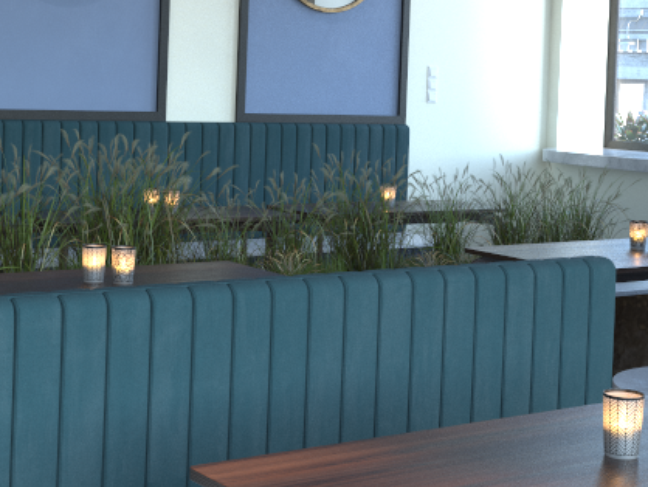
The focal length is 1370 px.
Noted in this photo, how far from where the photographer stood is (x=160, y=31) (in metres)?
7.83

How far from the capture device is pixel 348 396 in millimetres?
3534

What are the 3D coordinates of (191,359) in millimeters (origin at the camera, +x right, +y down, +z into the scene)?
(-311, 268, 3261)

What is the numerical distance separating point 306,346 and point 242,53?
16.2 feet

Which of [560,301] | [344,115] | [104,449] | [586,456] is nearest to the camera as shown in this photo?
[586,456]

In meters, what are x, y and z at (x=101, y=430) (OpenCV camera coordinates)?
(-0.50, 0.42, 3.14)

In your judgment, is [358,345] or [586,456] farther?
[358,345]

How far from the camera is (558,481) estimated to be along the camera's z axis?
8.18 ft

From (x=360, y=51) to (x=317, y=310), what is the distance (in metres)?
5.44

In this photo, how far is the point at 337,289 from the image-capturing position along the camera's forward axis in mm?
3477

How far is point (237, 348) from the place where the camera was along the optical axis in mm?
3322

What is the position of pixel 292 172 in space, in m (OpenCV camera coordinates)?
(-0.19, -0.43, 8.42)

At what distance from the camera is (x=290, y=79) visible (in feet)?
27.6

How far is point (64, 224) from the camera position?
230 inches

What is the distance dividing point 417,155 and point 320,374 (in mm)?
5712

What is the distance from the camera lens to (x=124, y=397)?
316 cm

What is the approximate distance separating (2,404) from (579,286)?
1742 mm

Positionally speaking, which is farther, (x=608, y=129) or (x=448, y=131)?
(x=608, y=129)

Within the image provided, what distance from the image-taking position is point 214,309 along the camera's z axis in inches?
129

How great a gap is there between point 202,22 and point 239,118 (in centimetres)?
62

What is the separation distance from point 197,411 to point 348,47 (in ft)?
18.5

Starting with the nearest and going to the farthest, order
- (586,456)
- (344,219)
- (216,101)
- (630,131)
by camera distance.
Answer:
(586,456) → (344,219) → (216,101) → (630,131)

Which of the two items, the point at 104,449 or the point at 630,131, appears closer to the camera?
the point at 104,449
